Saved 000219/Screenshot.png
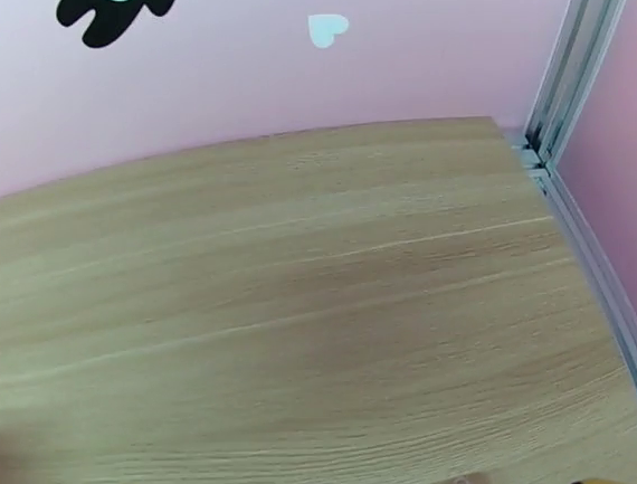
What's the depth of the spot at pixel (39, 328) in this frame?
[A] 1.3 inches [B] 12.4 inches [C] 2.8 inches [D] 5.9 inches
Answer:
B
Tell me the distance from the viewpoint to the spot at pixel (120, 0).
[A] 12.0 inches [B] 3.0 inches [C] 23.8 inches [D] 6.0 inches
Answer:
A
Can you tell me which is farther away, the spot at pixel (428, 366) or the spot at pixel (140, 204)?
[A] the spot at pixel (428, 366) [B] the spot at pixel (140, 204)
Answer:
B
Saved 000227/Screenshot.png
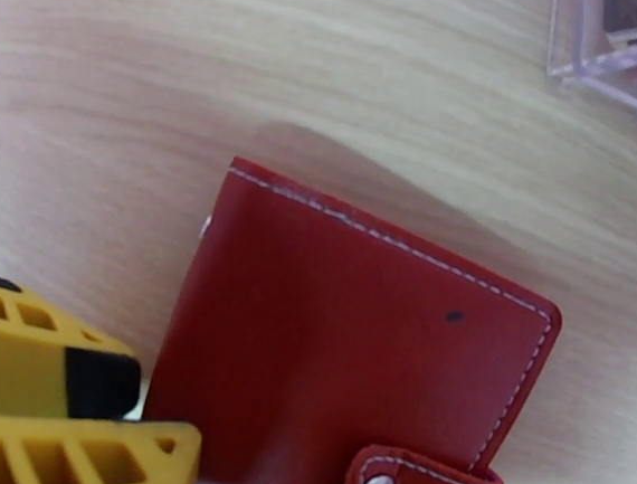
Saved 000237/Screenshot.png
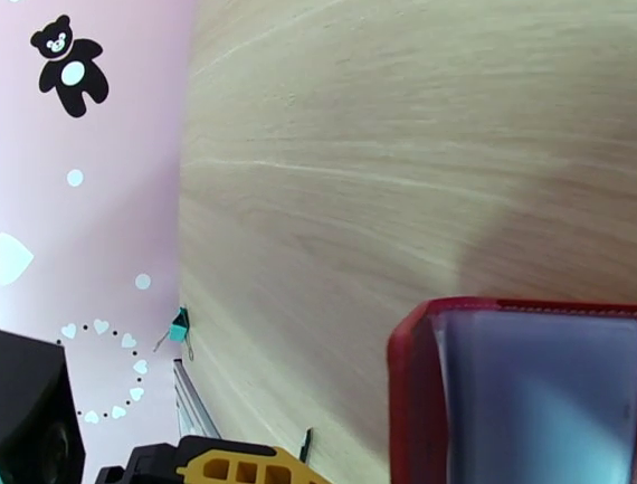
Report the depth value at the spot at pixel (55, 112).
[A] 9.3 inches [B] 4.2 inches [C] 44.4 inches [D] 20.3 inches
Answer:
D
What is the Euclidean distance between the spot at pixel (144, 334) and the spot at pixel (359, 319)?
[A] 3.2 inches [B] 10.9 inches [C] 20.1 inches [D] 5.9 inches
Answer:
C
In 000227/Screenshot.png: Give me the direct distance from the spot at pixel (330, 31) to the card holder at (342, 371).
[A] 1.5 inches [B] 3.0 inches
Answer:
B
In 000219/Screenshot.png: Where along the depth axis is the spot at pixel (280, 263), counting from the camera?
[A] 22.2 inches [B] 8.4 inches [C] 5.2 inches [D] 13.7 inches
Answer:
D
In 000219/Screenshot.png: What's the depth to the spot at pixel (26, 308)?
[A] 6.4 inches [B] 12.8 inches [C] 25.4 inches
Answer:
B
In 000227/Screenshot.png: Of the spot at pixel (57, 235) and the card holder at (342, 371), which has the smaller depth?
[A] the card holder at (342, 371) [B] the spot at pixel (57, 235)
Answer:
A
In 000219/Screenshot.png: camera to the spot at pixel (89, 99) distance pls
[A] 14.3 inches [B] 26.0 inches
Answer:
A
